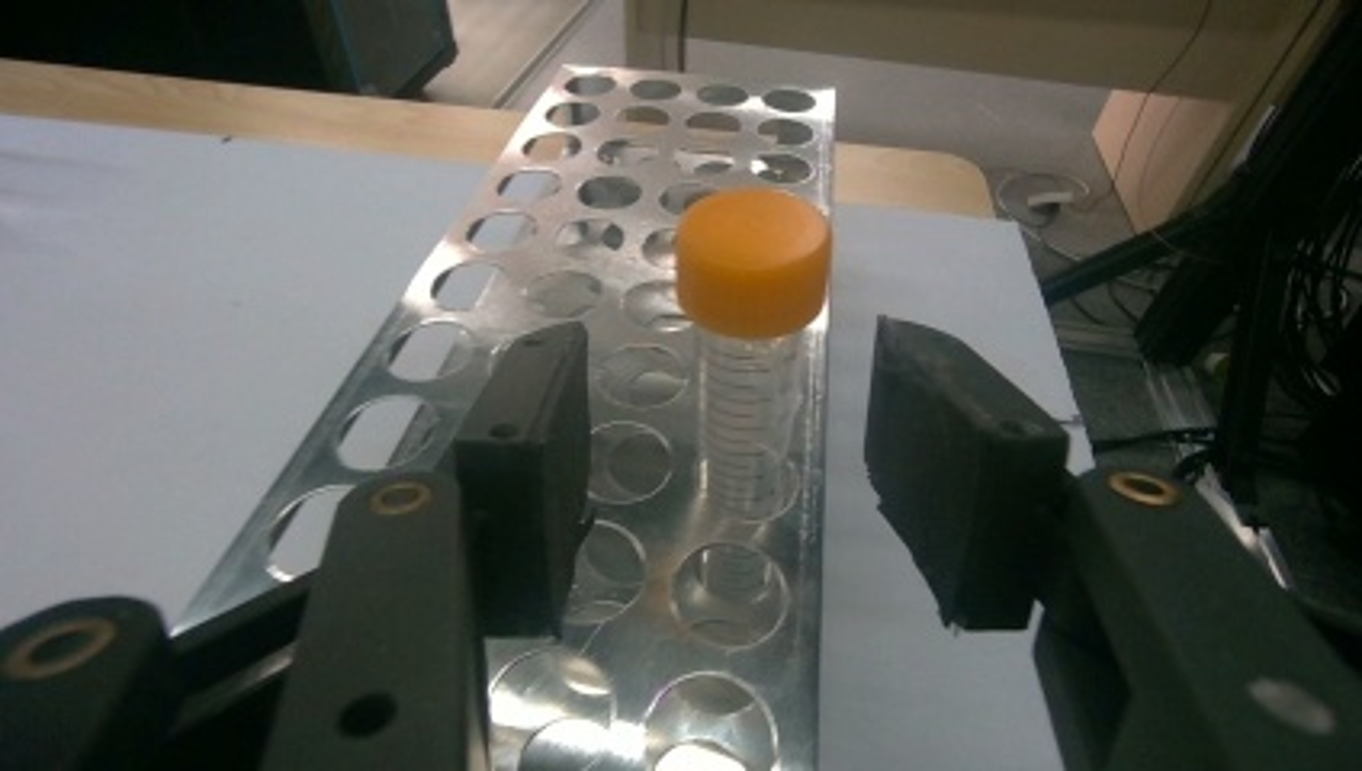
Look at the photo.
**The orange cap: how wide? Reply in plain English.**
The orange cap: about 2.0 cm.

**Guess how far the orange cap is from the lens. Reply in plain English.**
It's roughly 9.1 cm from the lens.

